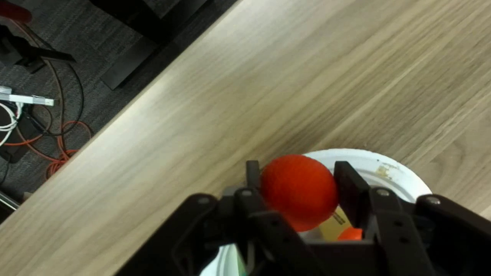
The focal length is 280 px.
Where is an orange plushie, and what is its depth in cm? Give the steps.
Pixel: (299, 190)
Edges: (270, 162), (330, 216)
Span in the image = √((330 − 270)² + (216 − 162)²) = 81 px
True span ≈ 4.3 cm
Depth = focal length × true span ÷ span in the image = 280 × 4.3 ÷ 81 = 14.9 cm
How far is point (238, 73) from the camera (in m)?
0.215
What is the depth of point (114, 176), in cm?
22.2
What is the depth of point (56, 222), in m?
0.225
